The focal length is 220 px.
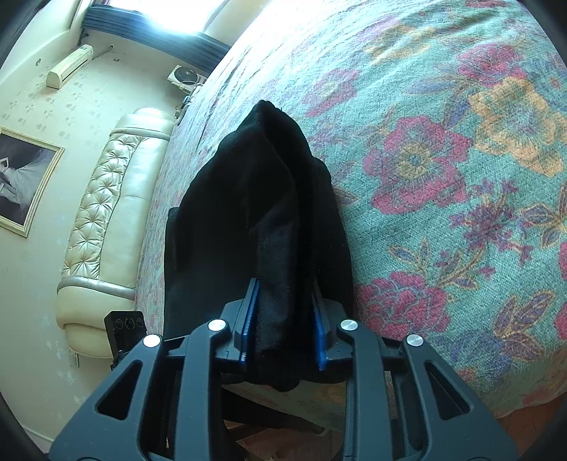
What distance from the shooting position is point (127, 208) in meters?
1.177

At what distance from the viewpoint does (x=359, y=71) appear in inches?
7.51

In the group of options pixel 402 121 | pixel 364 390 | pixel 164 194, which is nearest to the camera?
pixel 364 390

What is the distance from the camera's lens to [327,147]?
0.196 m

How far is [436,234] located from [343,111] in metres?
0.152

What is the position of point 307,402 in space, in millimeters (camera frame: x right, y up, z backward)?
(23, -167, -162)

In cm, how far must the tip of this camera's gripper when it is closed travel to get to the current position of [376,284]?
5.9

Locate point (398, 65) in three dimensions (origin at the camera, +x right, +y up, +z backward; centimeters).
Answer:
(11.4, 16.4, -15.0)

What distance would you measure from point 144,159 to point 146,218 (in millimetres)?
503

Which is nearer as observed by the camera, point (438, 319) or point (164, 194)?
point (438, 319)

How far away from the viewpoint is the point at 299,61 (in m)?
0.303

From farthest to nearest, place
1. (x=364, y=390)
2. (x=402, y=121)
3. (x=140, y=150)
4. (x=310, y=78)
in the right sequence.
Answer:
(x=140, y=150)
(x=310, y=78)
(x=402, y=121)
(x=364, y=390)

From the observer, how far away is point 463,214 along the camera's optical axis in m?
0.094

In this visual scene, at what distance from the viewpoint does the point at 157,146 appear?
1.443m

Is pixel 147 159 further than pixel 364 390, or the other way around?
pixel 147 159

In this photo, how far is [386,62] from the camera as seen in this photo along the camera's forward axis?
0.163 metres

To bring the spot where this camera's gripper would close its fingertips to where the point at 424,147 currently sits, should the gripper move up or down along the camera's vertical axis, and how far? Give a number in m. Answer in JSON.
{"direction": "up", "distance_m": 0.093}

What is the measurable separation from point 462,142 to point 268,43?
25.99 inches

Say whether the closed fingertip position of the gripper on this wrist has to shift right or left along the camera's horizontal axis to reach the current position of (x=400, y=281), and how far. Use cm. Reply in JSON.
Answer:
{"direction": "right", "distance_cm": 7.0}

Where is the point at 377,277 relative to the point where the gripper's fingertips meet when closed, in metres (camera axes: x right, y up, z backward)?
(0.059, 0.005, -0.002)

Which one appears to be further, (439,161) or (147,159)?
(147,159)

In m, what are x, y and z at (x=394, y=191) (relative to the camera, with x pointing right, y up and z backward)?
(0.075, 0.025, -0.134)

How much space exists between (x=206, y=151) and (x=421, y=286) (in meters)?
0.593

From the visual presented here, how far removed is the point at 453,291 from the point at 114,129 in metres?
2.193

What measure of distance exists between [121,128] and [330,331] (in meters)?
2.077

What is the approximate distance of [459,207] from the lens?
0.097 metres

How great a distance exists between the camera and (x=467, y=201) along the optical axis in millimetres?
93
